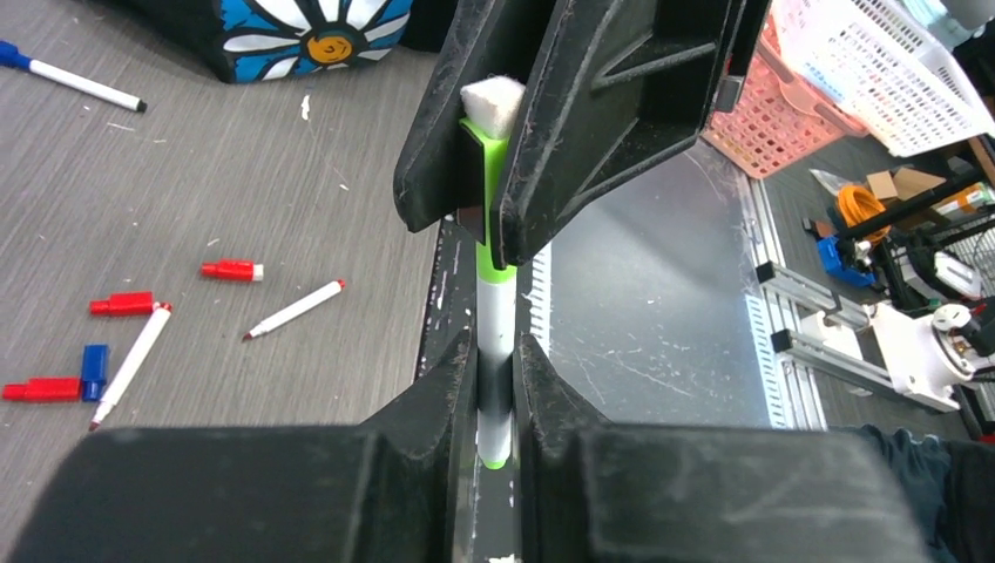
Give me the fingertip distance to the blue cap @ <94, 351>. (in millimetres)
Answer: 290
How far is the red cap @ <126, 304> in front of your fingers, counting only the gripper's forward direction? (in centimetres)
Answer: 11.7
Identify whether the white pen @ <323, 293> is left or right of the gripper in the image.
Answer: left
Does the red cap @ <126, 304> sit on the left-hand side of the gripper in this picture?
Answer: yep
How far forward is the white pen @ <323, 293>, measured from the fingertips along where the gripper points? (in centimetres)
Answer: 17.0
